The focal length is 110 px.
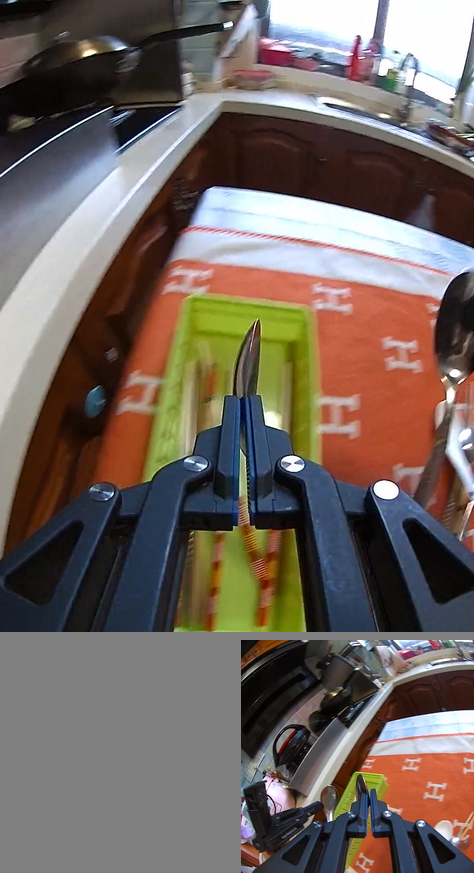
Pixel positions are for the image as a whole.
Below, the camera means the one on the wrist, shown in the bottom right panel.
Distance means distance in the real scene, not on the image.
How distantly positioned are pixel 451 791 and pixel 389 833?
0.202 metres

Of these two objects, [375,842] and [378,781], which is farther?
[378,781]

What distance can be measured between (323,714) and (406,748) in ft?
1.974

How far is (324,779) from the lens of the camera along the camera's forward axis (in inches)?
14.95

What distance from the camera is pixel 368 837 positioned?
0.223 meters

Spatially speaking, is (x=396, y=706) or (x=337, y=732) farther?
(x=396, y=706)

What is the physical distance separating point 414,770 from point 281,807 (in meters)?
0.510

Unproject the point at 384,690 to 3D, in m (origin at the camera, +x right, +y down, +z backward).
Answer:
(0.178, -0.466, -0.650)

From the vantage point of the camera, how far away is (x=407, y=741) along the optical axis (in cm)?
34.6

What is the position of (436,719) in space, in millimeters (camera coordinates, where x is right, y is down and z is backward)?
(287, -146, -314)

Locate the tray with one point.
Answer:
(376, 781)

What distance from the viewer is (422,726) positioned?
0.342m

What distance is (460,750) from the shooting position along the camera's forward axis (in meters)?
0.186

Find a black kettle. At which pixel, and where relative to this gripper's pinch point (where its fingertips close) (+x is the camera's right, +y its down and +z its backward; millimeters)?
(294, 746), offset (-326, -100, -350)

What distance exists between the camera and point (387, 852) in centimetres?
16.8

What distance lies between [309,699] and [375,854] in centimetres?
113.7

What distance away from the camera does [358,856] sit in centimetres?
19.7

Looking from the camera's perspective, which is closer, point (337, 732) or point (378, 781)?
point (378, 781)

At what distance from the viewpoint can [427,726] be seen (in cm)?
32.5
